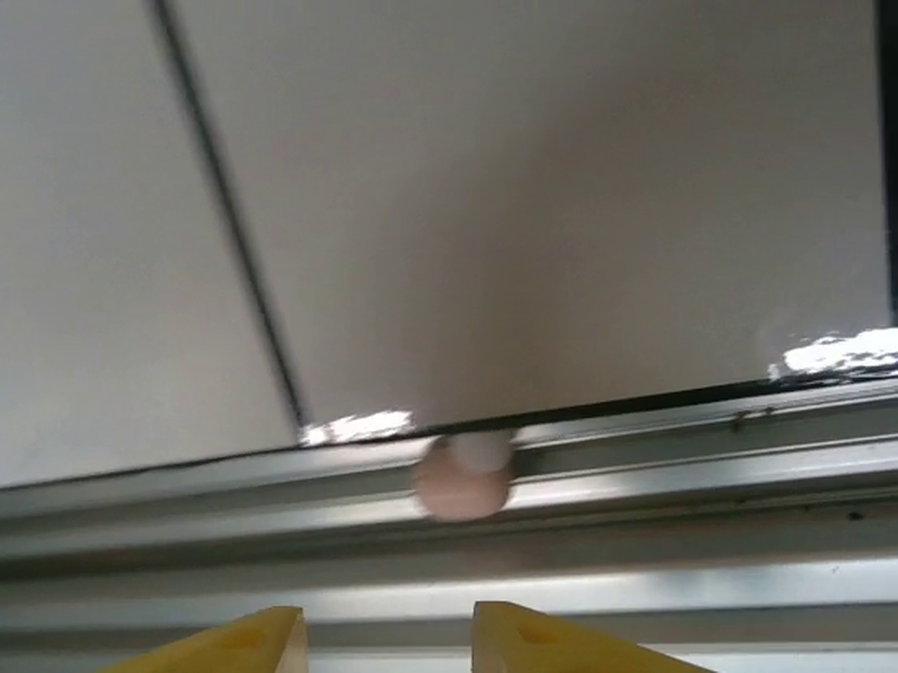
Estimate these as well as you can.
Prompt: Would it be wrong to say the metal rail at [100, 541] is in the left half of the picture?
Response: no

Prompt: If the image were flipped left-to-right, on which side of the loose pink earbud at [466, 477] would the metal rail at [100, 541] be, right or left?
Response: right

